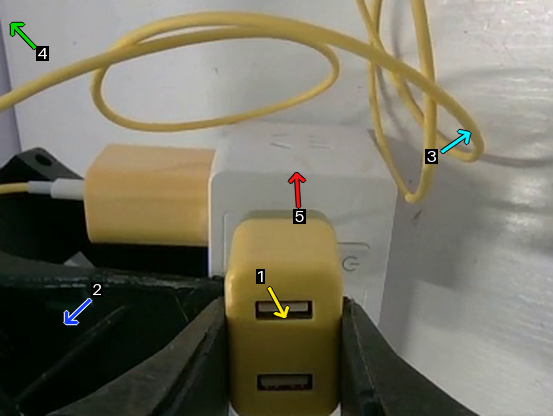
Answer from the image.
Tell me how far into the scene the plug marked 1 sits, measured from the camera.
12.6cm
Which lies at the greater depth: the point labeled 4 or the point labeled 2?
the point labeled 4
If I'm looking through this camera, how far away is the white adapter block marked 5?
18.2cm
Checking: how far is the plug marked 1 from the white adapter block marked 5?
6.6cm
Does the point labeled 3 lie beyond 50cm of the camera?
no
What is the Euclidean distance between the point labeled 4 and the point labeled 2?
49.7cm
